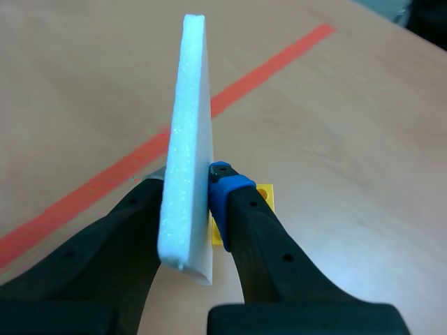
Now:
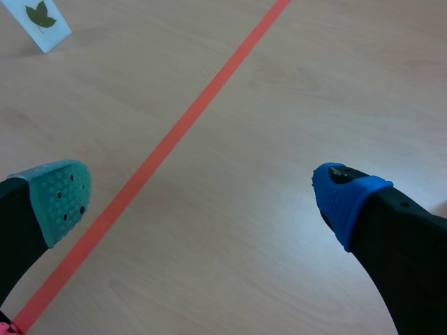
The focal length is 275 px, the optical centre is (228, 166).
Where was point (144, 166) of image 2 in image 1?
[62, 203]
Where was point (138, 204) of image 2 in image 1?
[26, 266]
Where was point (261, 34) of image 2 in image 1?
[282, 65]
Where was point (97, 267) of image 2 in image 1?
out of view
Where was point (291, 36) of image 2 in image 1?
[318, 80]
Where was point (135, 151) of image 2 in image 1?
[57, 175]
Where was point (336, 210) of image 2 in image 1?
on the gripper
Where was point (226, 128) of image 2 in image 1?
hidden
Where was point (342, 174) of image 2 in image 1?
on the gripper
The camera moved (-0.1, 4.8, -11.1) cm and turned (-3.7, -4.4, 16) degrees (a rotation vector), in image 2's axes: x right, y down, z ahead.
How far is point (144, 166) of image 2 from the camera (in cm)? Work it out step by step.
In image 1: (62, 203)
Lens distortion: small
Corrected for the turn = (62, 203) rotated by (3.7, 4.4, -16) degrees = (104, 223)
Shift in y = 223 − 166 = 57 px
Pixels from centre = 223 − 166 = 57 px
Depth = (focal length × move down − pixels from centre × move ahead) / shift = (275 × 4.8 − 57 × (-11.1)) / 57 = (1320 − (-632.7)) / 57 = 1952.7 / 57 = 34.3 cm
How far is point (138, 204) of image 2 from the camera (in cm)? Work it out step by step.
In image 1: (26, 266)
Lens distortion: small
Corrected for the turn = (26, 266) rotated by (3.7, 4.4, -16) degrees = (91, 287)
Shift in y = 287 − 204 = 83 px
Pixels from centre = 287 − 166 = 121 px
Depth = (focal length × move down − pixels from centre × move ahead) / shift = (275 × 4.8 − 121 × (-11.1)) / 83 = (1320 − (-1343.1)) / 83 = 2663.1 / 83 = 32.1 cm
